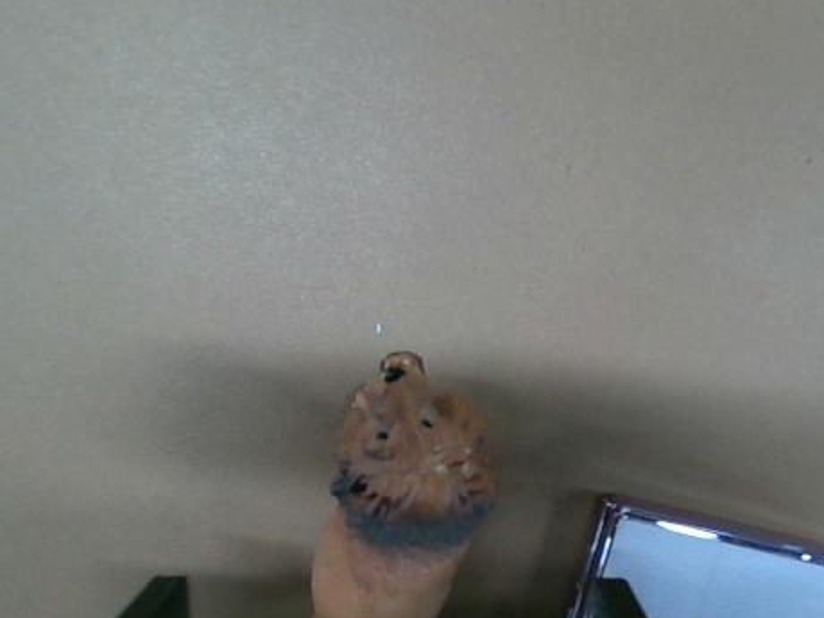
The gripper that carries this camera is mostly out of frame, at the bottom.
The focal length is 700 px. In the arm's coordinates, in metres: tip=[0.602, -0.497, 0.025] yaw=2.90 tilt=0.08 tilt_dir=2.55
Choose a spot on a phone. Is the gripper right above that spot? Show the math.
Phone: at (746, 600)
Where the gripper would land: (392, 594)
Gap right in the picture ≈ 0.096 m
Gap up in the picture ≈ -0.017 m
Picture right, in the arm's axes = (cos(yaw), sin(yaw)) = (cos(2.90), sin(2.90)) = (-0.971, 0.239)
Picture up, in the arm's axes = (-sin(yaw), cos(yaw)) = (-0.239, -0.971)
Move = gap right × picture right + gap up × picture up = 0.096 × (-0.971, 0.239) + (-0.017) × (-0.239, -0.971) = (-0.089, 0.039) m
Target = tip + move = (0.602, -0.497) + (-0.089, 0.039) = (0.513, -0.458) m
Distance to move = √((-0.089)² + 0.039²) = 0.097 m
Lined up (within 0.02 m)? 0.097 ≥ 0.02, so no
